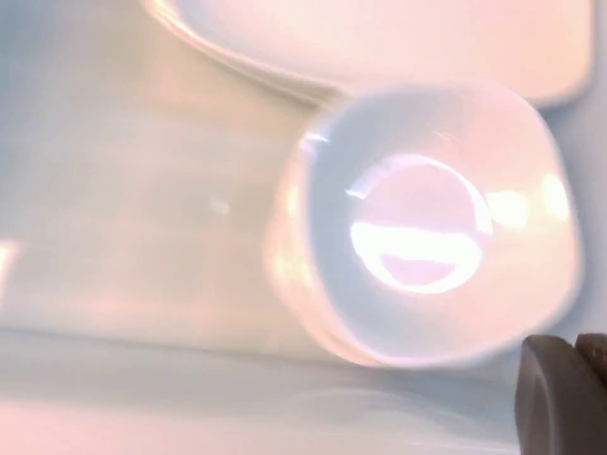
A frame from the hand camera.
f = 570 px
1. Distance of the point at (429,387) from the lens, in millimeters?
310
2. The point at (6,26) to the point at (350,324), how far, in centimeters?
25.0
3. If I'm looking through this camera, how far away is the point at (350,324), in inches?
8.7
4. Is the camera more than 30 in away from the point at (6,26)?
no
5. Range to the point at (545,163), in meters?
0.251
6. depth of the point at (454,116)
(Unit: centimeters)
25.7
